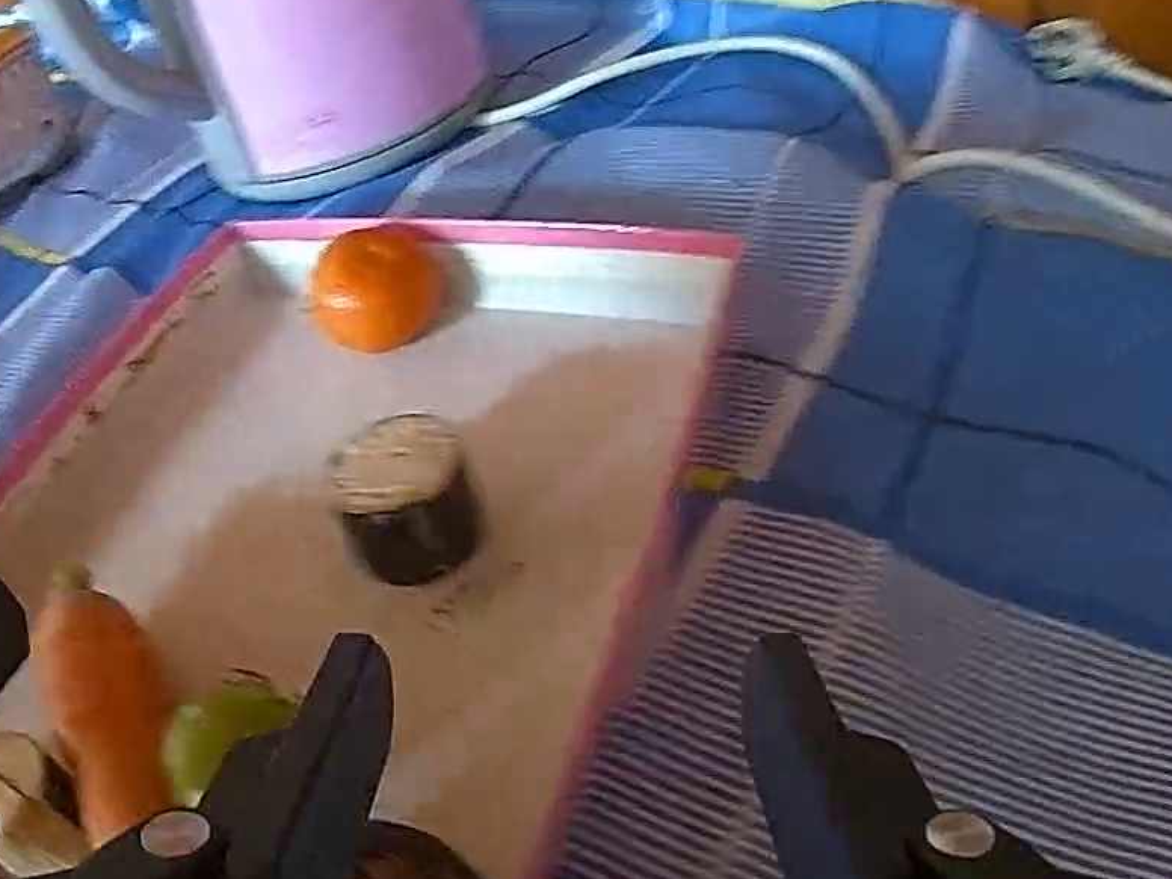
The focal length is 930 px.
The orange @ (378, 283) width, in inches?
About 1.6 in across.
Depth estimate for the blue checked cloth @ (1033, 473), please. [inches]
8.8 in or so.
